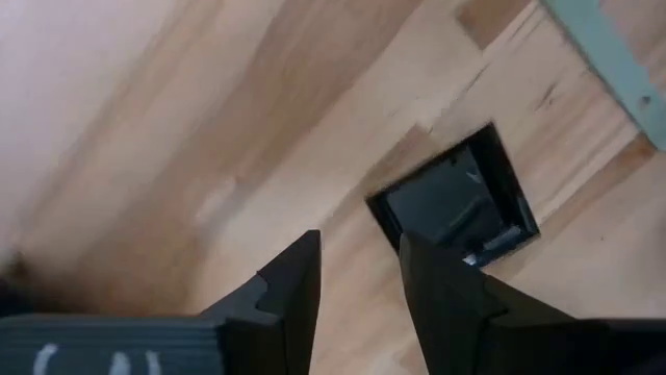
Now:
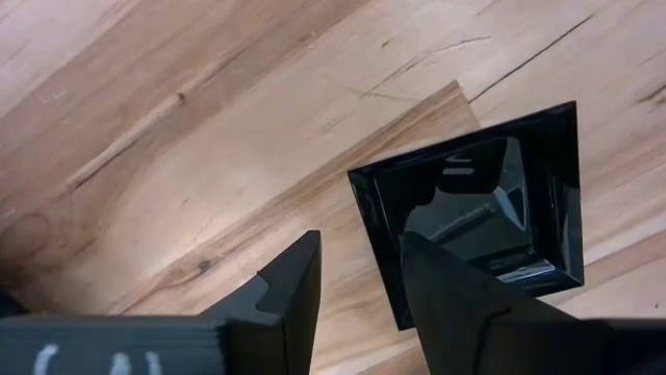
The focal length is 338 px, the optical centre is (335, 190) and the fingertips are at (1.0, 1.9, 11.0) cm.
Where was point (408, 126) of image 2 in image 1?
[393, 160]
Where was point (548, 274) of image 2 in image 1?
[518, 235]
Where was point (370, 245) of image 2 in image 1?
[392, 247]
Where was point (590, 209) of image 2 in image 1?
[528, 184]
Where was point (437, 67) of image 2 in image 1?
[402, 118]
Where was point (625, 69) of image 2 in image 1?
[519, 92]
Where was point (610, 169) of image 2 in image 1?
[531, 154]
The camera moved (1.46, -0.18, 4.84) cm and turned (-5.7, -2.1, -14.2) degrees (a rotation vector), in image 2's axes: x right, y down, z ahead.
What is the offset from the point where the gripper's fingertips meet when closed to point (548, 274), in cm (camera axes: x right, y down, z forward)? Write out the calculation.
In image 1: (518, 235)
Lens distortion: small
Without the rotation = (518, 235) rotated by (5.7, 2.1, 14.2) degrees = (519, 247)
Disparity in x = 519 - 548 = -29 px
Pixels from centre = 519 - 335 = 184 px
Depth = (focal length * move right - pixels from centre * move ahead) / disparity = (338 * 1.46 - 184 * 4.84) / (-29) = (493.48 - 890.56) / (-29) = -397.08 / (-29) = 13.7 cm
Right of the camera ≈ 8.8 cm
Down from the camera ≈ 3.4 cm
From the fingertips = (right, down, depth) - fingertips = (8.8, 3.4, 13.7) - (1.0, 1.9, 11.0) = (7.8, 1.5, 2.7) cm
Between the fingers? no
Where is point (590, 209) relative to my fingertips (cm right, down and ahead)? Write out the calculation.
In image 1: (528, 184)
Lens distortion: small
Without the rotation = (528, 184) rotated by (5.7, 2.1, 14.2) degrees = (544, 200)
Disparity in x = 544 - 590 = -46 px
Pixels from centre = 544 - 335 = 209 px
Depth = (focal length * move right - pixels from centre * move ahead) / disparity = (338 * 1.46 - 209 * 4.84) / (-46) = (493.48 - 1011.56) / (-46) = -518.08 / (-46) = 11.3 cm
Right of the camera ≈ 8.7 cm
Down from the camera ≈ 0.6 cm
From the fingertips = (right, down, depth) - fingertips = (8.7, 0.6, 11.3) - (1.0, 1.9, 11.0) = (7.7, -1.3, 0.3) cm
Between the fingers? no
